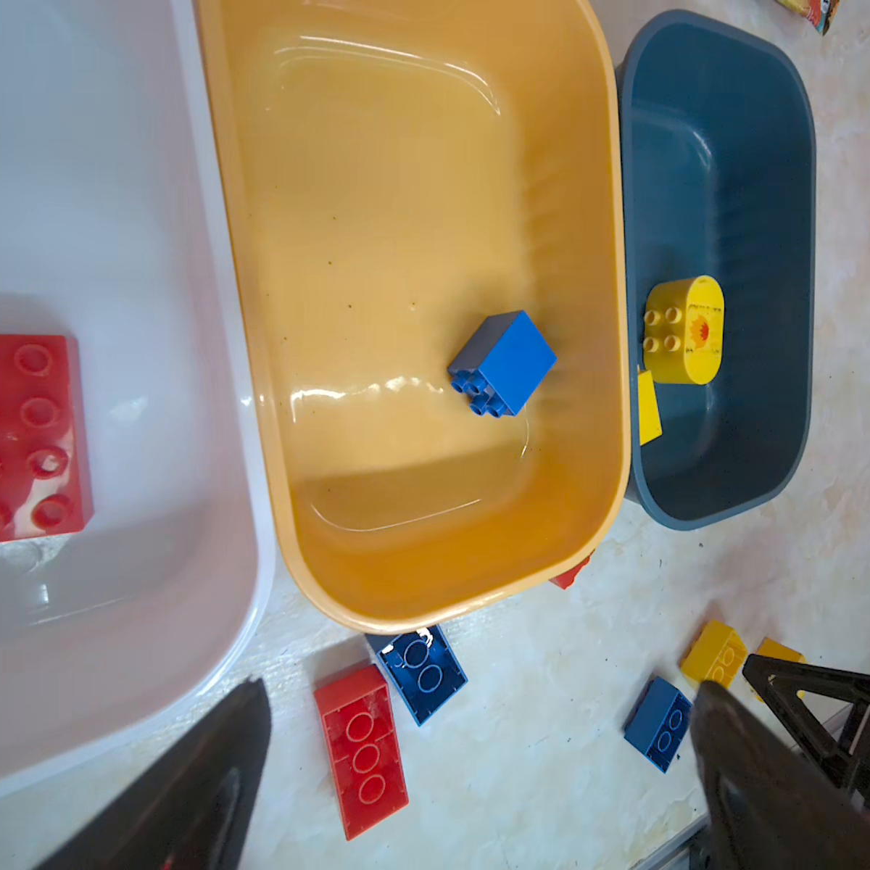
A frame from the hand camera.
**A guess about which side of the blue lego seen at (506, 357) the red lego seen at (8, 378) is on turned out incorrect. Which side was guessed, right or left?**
right

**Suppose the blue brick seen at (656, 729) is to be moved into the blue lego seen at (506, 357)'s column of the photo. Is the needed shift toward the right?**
no

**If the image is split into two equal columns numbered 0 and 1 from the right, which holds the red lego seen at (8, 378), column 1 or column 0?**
column 1

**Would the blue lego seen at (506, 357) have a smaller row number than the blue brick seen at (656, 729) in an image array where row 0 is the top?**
yes

